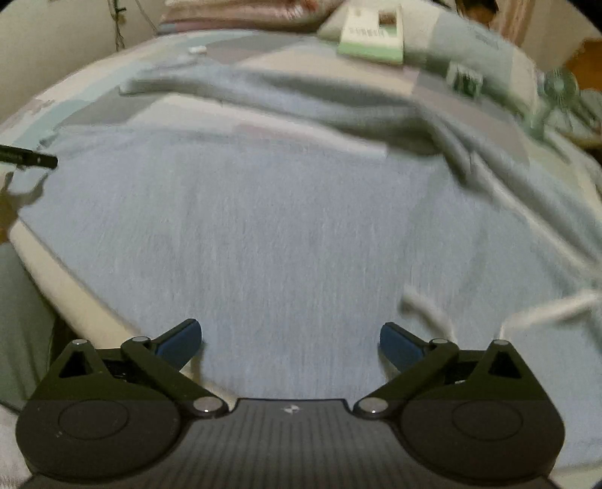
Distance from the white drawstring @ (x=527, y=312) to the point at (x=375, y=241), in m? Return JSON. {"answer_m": 0.144}
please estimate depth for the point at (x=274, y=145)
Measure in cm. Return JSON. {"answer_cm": 26.6}
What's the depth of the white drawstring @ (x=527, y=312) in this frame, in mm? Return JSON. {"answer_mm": 163}
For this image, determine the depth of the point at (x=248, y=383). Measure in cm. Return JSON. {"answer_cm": 13.9}
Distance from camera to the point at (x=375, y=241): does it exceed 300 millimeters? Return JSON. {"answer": false}
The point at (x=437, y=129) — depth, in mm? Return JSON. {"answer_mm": 238}
